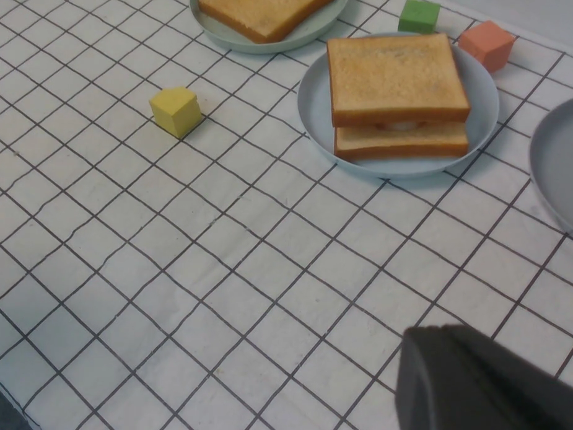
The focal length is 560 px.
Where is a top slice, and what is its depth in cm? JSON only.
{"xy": [394, 76], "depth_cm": 52.7}
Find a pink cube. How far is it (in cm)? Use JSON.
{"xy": [485, 41], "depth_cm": 55.2}
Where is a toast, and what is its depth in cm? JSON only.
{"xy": [435, 138], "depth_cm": 51.1}
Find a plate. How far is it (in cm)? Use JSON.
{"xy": [402, 168], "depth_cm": 52.0}
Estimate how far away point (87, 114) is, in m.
0.62
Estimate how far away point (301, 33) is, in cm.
63.9
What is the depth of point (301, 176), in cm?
53.5
